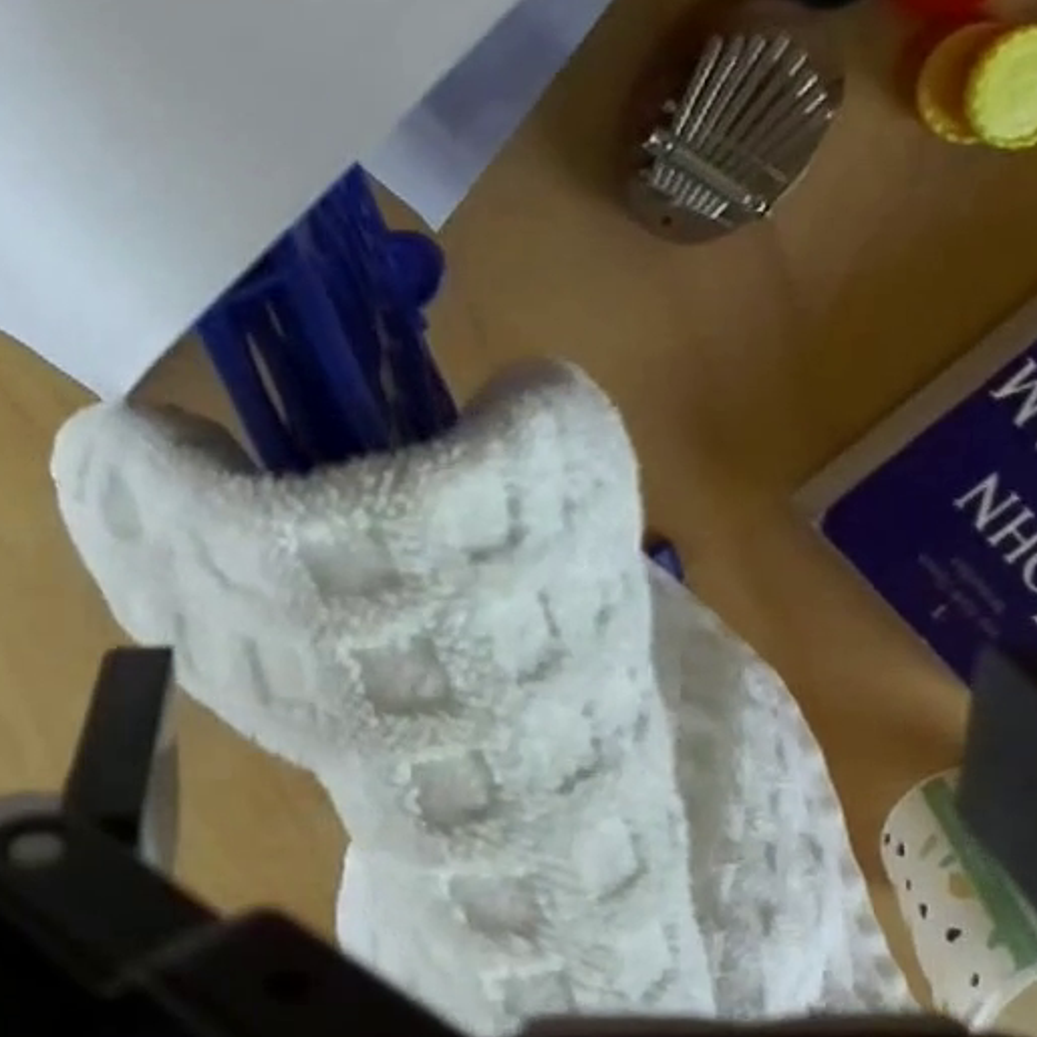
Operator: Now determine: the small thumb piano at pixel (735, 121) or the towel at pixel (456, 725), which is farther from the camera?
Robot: small thumb piano
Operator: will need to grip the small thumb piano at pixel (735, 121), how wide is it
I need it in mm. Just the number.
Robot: 41
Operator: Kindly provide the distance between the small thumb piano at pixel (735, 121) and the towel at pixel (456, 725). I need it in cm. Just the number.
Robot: 24.8
